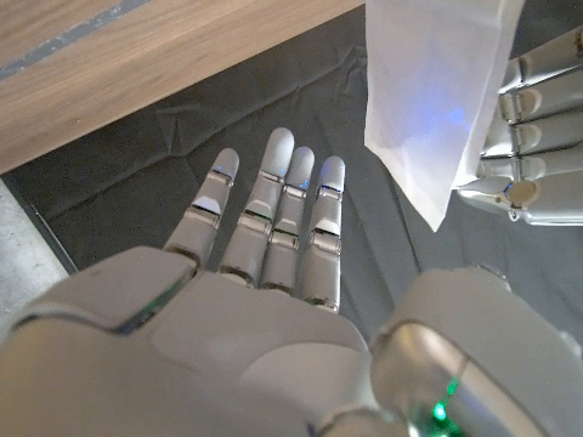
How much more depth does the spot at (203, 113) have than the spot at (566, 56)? Depth difference is 0.400 m.
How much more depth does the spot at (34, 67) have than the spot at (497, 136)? Depth difference is 0.155 m.
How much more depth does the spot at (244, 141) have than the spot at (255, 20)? Depth difference is 0.163 m.
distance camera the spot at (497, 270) Depth: 0.576 m.
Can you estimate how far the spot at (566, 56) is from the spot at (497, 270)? Just about 0.549 m.
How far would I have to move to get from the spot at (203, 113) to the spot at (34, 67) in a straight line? roughly 0.268 m
